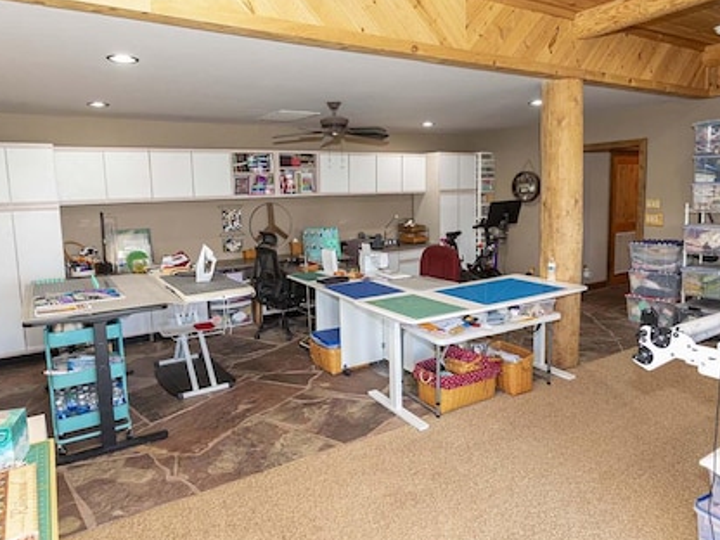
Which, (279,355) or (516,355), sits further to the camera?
(279,355)

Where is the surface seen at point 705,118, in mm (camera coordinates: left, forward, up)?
(-3642, 5189, 1605)

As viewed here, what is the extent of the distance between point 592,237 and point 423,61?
5.09 m

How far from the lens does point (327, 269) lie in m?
4.85

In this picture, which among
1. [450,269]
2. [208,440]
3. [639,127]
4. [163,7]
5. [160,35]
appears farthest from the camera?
[639,127]

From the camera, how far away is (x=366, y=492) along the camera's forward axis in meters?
2.71

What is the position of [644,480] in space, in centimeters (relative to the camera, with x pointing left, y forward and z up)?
(-151, 272, -111)

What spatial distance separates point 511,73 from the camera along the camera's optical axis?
3.61 meters

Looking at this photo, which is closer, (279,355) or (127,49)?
(127,49)

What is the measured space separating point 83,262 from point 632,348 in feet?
18.3

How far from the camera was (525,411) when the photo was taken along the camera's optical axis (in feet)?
11.7

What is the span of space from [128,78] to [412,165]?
171 inches

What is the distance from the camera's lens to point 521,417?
3.47 m

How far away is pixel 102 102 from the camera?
4546mm

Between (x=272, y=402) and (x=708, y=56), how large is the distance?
16.4 feet

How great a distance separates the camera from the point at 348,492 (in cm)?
271

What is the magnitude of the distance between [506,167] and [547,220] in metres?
3.63

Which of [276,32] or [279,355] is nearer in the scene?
[276,32]

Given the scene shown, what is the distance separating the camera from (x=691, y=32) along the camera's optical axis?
4056mm

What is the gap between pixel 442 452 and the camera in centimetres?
306

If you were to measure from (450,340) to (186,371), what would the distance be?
97.3 inches

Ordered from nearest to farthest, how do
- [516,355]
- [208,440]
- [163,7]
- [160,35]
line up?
[163,7] → [160,35] → [208,440] → [516,355]

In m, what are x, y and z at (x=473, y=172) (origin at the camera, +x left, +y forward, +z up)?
(-1.70, 7.42, 1.48)
